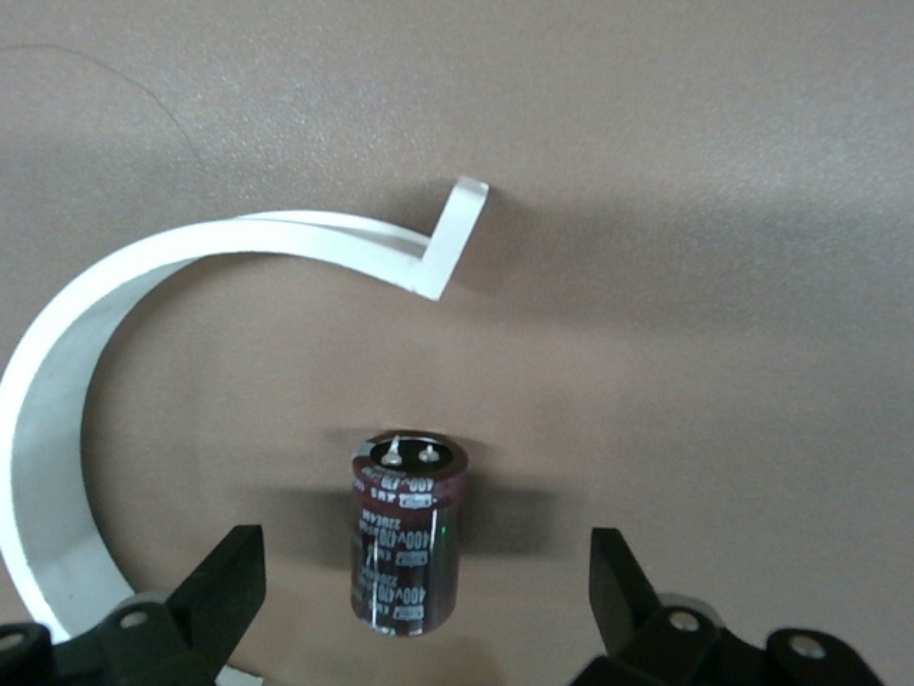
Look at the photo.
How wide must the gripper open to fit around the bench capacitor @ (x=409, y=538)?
I'd estimate 2.7 cm.
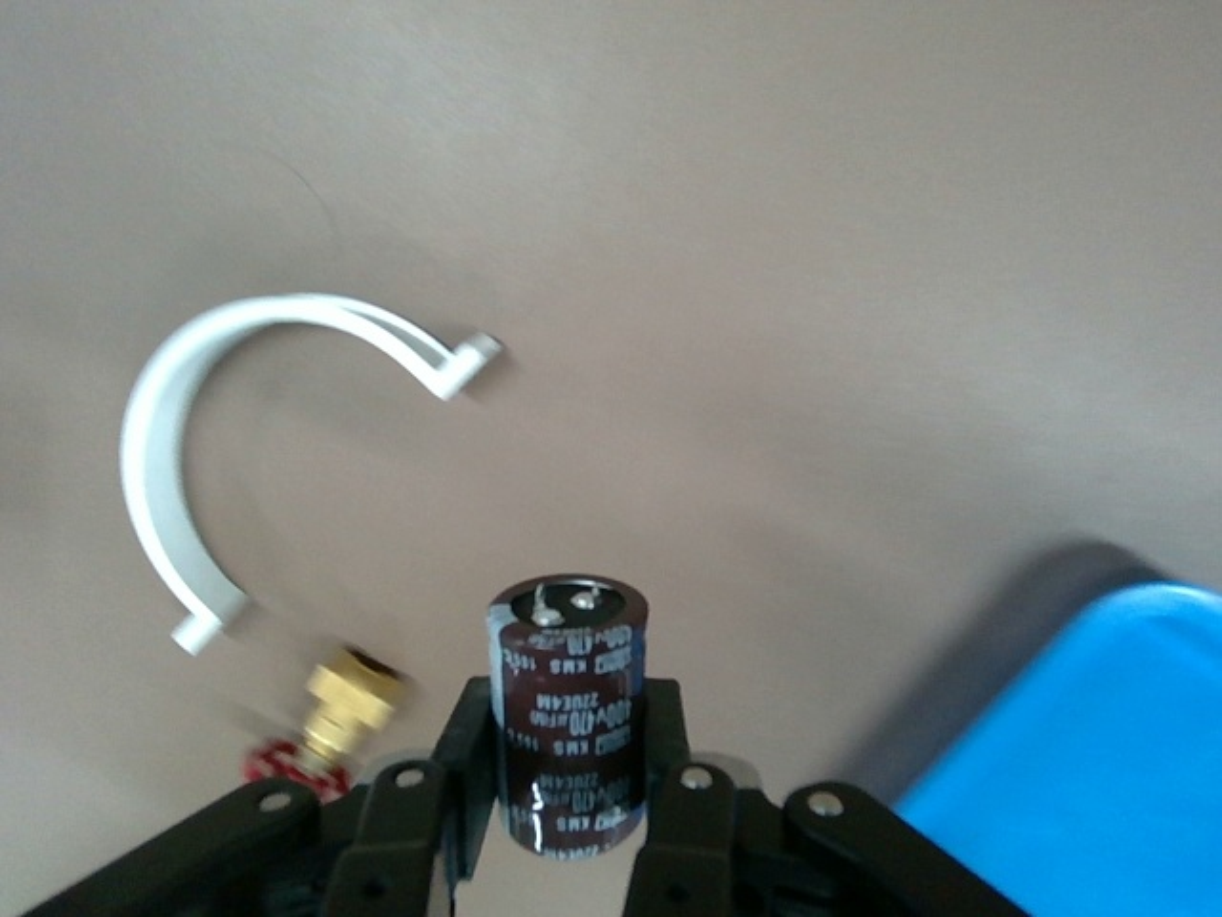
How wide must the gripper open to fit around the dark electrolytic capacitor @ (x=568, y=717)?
I'd estimate 2.7 cm.
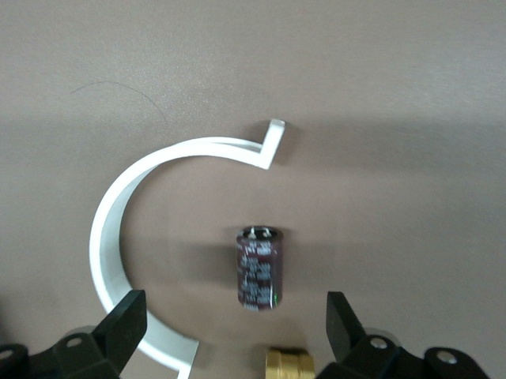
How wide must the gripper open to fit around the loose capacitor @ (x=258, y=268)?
I'd estimate 2.8 cm.
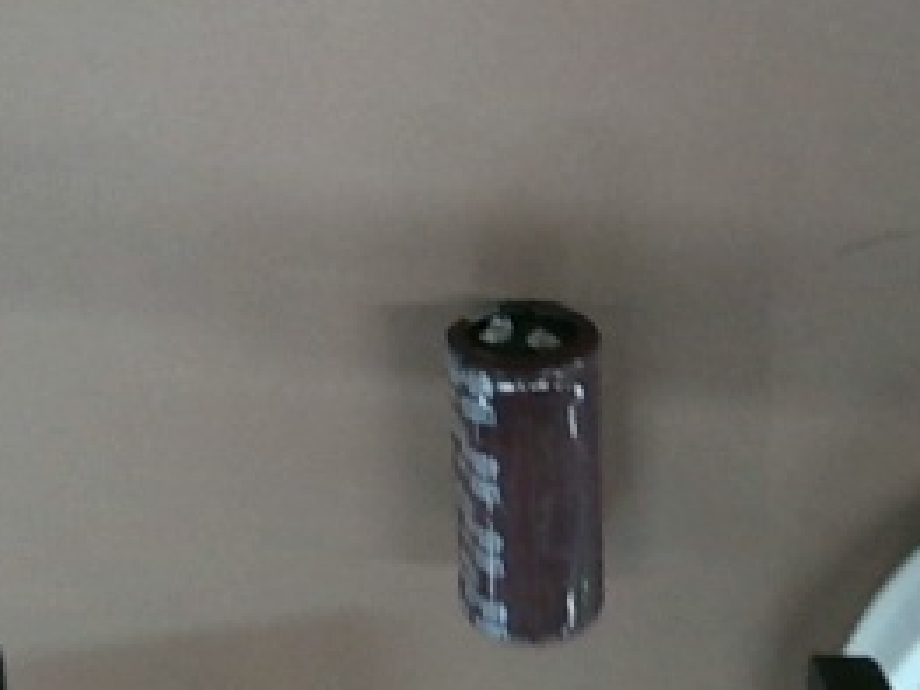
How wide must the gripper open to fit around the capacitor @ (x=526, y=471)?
I'd estimate 2.7 cm.
